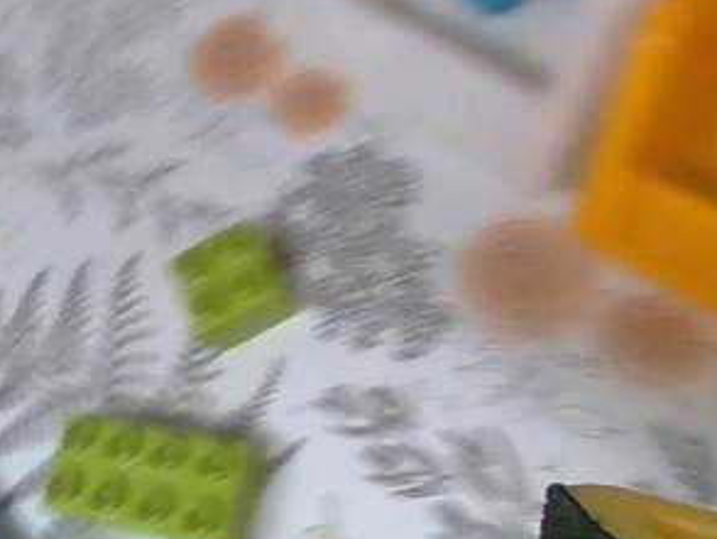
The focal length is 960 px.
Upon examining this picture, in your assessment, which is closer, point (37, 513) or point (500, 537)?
point (500, 537)

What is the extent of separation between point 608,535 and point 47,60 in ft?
1.22

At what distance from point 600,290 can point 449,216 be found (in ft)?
0.18

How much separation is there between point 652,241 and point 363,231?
0.324 ft

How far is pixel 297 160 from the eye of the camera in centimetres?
35.1

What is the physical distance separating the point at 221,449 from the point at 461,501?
7.2 centimetres

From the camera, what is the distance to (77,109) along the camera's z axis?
0.39m

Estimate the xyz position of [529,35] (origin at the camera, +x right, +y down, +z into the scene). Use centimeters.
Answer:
(6.1, -8.5, 34.8)

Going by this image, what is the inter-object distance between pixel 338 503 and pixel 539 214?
0.11 metres

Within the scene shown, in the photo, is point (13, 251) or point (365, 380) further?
point (13, 251)

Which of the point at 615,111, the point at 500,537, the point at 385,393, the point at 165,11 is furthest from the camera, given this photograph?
the point at 165,11

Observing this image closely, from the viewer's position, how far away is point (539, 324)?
0.31m

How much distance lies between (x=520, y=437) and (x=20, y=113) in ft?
0.79

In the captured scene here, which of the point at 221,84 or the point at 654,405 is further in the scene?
the point at 221,84

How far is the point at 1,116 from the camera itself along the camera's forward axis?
1.292 feet

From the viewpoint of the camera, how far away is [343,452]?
305 mm

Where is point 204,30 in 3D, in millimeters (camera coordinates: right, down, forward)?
(-64, -99, 386)

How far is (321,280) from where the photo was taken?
1.081ft

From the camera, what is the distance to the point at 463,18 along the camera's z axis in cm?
35.7

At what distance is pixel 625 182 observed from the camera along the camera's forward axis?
0.885 feet

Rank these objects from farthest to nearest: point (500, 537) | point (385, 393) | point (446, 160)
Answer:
1. point (446, 160)
2. point (385, 393)
3. point (500, 537)

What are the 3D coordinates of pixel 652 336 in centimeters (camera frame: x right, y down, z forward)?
(8.6, 1.9, 29.9)

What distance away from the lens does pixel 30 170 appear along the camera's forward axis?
0.38 meters
